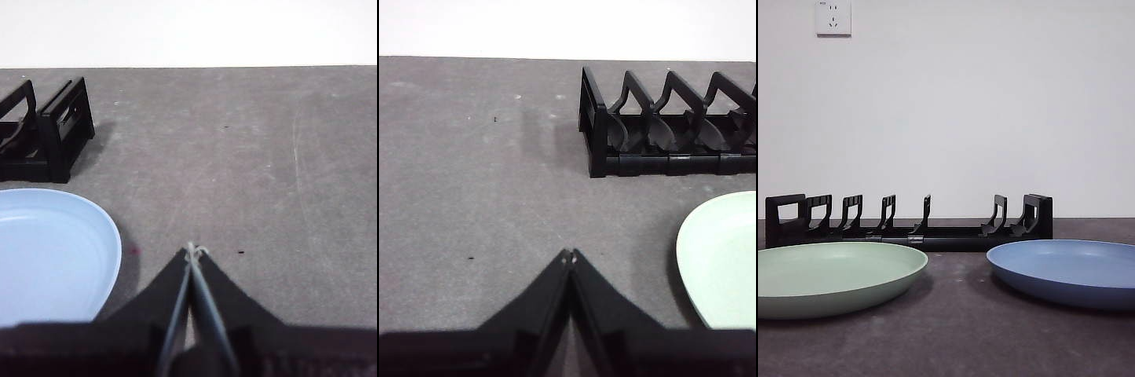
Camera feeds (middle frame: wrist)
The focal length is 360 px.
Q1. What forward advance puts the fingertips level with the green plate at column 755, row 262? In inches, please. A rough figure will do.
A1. About 5 in

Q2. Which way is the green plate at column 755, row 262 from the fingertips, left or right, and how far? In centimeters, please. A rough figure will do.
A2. 14 cm right

